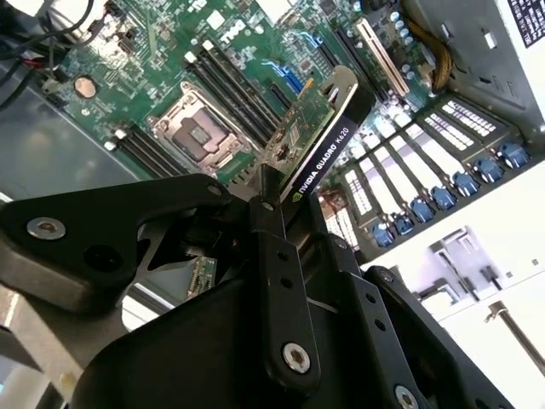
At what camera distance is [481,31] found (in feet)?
0.734

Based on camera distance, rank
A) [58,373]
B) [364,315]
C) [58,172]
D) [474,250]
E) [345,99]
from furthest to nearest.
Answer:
[474,250], [58,172], [345,99], [364,315], [58,373]

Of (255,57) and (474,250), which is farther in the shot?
(474,250)

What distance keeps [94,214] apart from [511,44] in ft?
0.806

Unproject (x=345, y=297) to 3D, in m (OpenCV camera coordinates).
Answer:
(0.020, 0.025, 0.090)

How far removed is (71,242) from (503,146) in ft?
1.009

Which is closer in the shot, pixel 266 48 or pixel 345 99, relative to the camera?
pixel 345 99

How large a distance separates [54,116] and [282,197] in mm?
328

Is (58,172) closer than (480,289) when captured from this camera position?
Yes

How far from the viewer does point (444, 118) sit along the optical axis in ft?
1.100

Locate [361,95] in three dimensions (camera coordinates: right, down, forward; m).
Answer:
(0.032, -0.039, 0.120)

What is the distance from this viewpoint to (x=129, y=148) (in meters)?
0.383

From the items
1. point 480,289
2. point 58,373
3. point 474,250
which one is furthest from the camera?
point 480,289

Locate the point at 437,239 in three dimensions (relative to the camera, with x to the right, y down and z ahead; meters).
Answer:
(0.134, 0.028, 0.270)

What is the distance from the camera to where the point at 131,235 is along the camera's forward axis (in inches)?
3.01

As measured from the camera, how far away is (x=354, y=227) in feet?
1.127

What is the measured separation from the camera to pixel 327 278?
101mm

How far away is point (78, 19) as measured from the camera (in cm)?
31.9

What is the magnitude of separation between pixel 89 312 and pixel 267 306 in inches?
1.41

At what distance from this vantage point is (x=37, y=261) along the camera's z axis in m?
0.061

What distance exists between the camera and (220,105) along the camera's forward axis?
0.359 m

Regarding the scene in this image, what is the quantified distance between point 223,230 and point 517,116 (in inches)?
10.34
